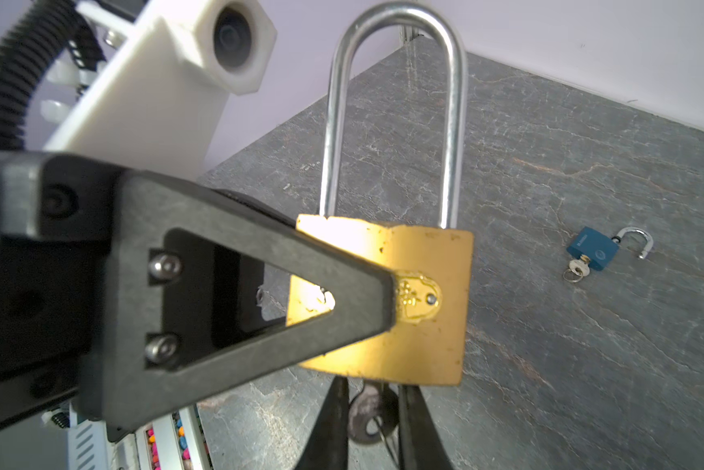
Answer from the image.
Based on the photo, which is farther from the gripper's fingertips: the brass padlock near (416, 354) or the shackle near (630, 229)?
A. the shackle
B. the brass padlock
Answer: A
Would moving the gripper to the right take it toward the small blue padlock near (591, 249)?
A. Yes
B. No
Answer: A
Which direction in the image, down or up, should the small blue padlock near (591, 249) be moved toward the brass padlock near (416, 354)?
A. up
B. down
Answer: B
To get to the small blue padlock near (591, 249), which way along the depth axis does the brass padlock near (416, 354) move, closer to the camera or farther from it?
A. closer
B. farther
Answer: B
